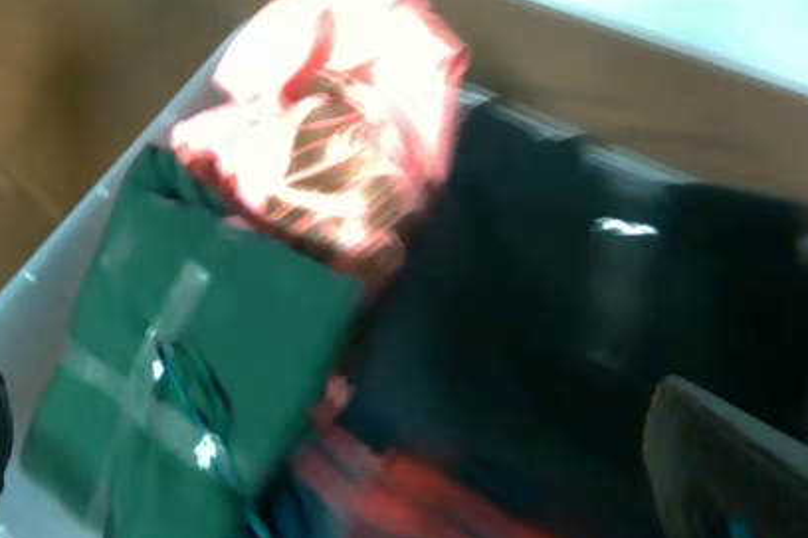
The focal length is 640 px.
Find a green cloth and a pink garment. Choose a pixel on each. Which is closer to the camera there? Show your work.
Green cloth: pixel (268, 321), depth ~ 24.7 cm
Pink garment: pixel (321, 147), depth ~ 29.4 cm
Compare the depths: 24.7 < 29.4
Answer: green cloth
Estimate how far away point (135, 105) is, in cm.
51.4
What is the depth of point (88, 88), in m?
0.529
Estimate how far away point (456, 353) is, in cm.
26.3
